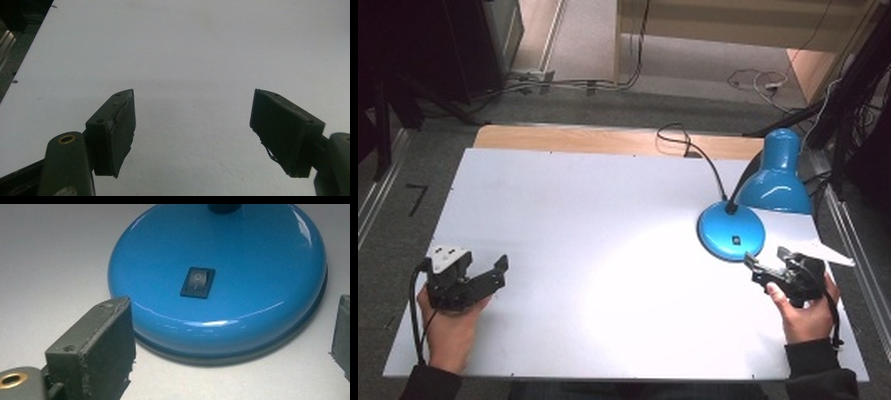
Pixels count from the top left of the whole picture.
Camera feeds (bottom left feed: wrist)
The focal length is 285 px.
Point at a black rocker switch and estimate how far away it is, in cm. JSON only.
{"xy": [197, 282], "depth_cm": 15.8}
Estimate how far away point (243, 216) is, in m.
0.19
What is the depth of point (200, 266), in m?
0.17
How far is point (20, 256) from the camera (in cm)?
22.8
